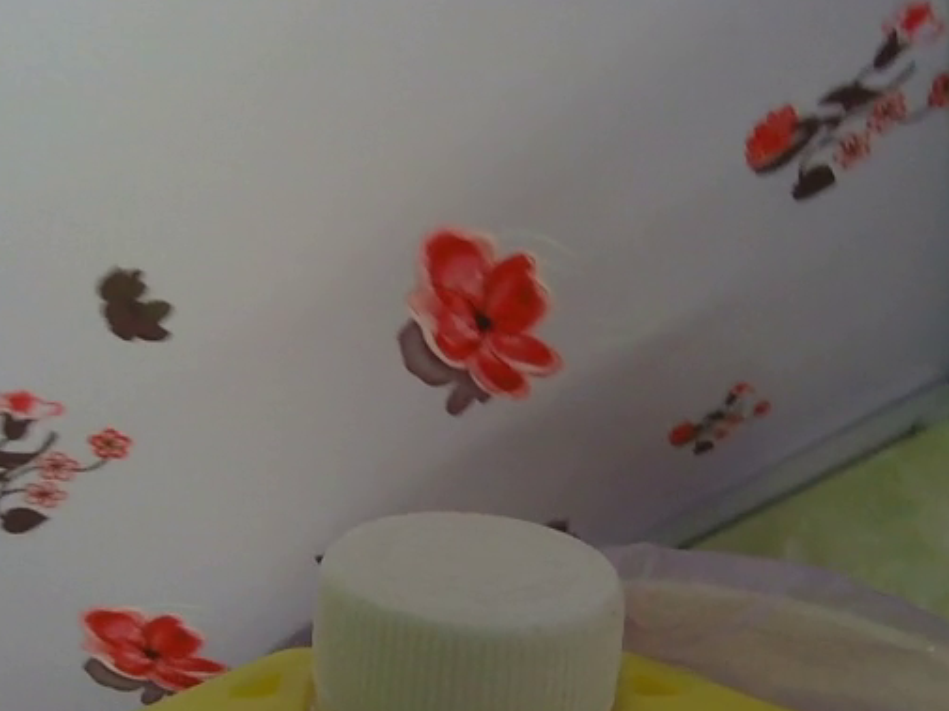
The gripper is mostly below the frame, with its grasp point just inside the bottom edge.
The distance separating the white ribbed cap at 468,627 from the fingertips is 3.4 centimeters.
